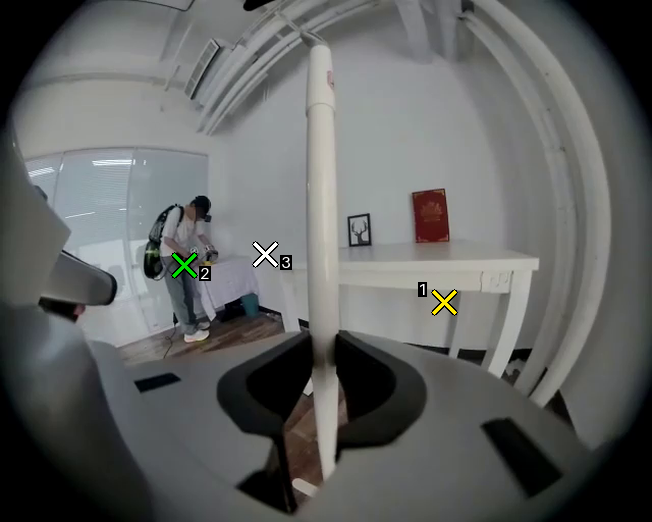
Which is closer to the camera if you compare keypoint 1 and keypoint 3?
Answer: keypoint 1
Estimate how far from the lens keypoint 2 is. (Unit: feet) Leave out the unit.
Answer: 4.2
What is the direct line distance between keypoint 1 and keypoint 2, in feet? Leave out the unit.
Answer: 7.2
